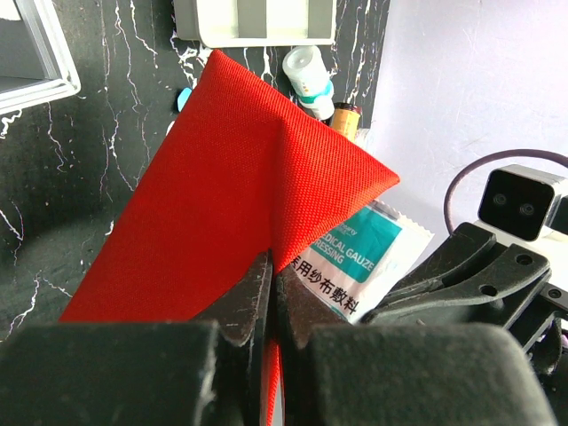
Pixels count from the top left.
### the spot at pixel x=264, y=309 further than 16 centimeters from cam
No.

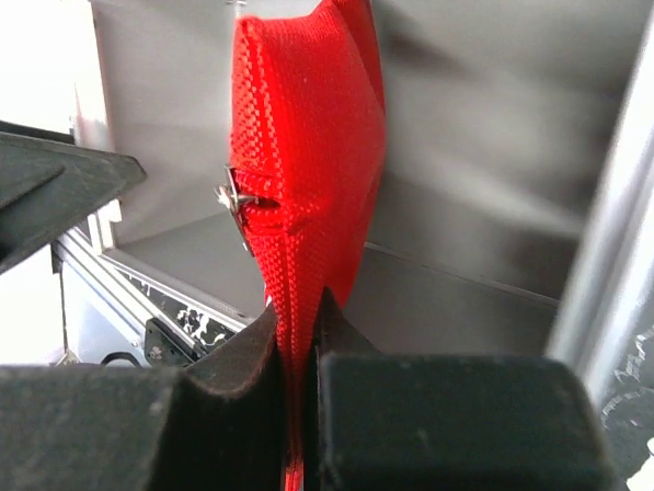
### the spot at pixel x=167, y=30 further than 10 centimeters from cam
Yes.

